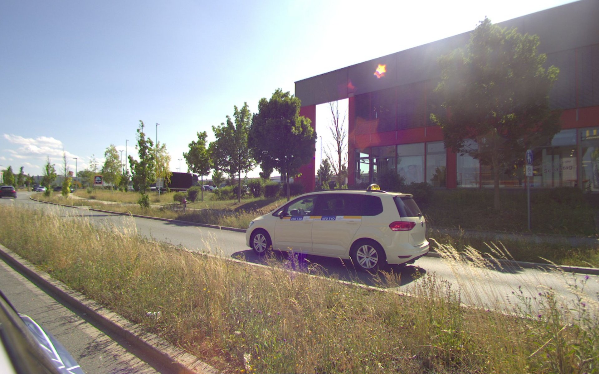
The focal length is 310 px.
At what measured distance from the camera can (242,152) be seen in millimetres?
25533

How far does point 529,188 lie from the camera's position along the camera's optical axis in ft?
62.2

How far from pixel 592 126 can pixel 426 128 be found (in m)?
8.96

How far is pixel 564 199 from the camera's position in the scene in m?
15.4

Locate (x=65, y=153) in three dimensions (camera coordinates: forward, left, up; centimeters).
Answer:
(3248, 2393, 328)

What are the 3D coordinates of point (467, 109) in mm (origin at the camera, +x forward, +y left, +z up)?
(13660, -7594, 3271)

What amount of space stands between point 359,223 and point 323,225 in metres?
0.81

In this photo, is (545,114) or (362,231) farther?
(545,114)

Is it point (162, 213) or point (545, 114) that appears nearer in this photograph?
point (545, 114)

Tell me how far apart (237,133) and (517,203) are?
61.2 feet

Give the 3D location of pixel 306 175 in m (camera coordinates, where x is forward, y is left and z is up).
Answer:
(30.15, -1.09, 0.95)

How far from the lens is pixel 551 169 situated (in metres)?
18.4

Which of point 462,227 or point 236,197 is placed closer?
point 462,227

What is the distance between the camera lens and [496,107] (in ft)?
48.2

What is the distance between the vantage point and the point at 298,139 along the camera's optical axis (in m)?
20.9

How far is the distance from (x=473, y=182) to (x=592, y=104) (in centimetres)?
789

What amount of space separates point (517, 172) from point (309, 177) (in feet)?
53.8

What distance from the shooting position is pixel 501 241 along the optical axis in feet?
29.9

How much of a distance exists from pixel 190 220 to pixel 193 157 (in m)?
13.7

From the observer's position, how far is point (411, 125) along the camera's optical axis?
77.5ft

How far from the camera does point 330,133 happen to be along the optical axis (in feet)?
39.8

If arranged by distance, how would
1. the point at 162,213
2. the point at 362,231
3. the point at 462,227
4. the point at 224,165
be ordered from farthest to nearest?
the point at 224,165
the point at 162,213
the point at 362,231
the point at 462,227

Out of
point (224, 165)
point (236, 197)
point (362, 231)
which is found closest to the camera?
point (362, 231)
